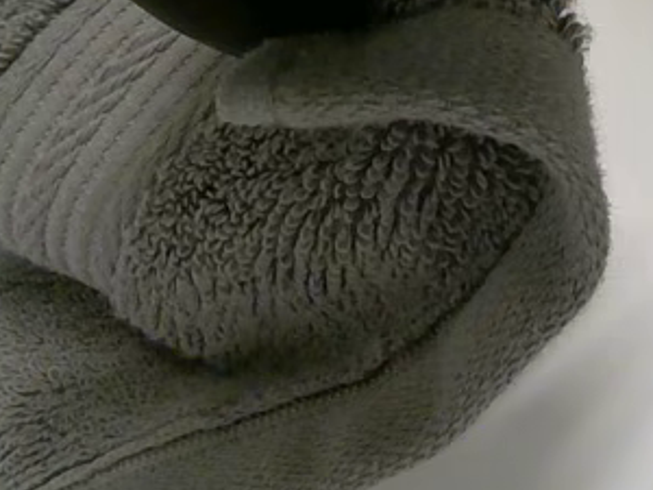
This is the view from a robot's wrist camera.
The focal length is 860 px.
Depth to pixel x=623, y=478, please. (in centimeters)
31.7 centimeters
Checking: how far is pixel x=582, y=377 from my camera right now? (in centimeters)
34.4 centimeters
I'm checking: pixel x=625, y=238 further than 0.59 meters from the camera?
No
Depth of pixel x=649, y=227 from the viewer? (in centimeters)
41.3 centimeters
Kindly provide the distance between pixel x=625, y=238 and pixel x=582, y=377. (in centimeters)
9.4 centimeters
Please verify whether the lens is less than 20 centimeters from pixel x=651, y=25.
No
